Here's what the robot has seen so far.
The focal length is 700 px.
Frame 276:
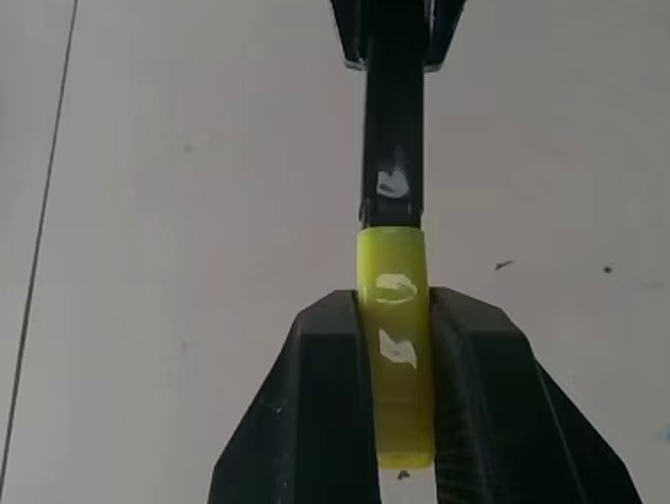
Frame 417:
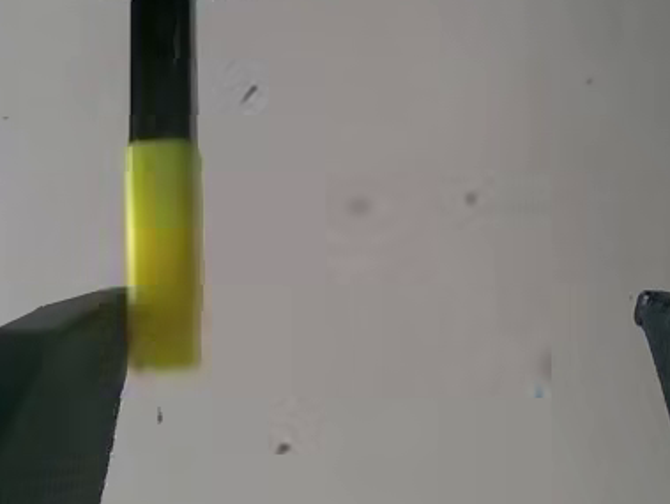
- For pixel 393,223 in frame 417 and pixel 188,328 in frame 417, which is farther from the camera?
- It would be pixel 393,223 in frame 417.
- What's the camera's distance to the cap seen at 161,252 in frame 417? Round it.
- It's about 10 cm away.
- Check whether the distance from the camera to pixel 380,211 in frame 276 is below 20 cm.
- yes
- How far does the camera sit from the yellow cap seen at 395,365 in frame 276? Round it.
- Its depth is about 9 cm.
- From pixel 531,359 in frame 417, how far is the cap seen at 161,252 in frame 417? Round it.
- It comes to 10 cm.
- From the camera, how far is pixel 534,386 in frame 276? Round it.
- About 7 cm from the camera.
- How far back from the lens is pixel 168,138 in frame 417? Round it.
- 10 cm from the camera.
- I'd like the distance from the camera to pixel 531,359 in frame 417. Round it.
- 16 cm or so.
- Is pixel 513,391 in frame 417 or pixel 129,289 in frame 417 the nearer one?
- Closer: pixel 129,289 in frame 417
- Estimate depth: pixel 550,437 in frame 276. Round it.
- It's 7 cm away.
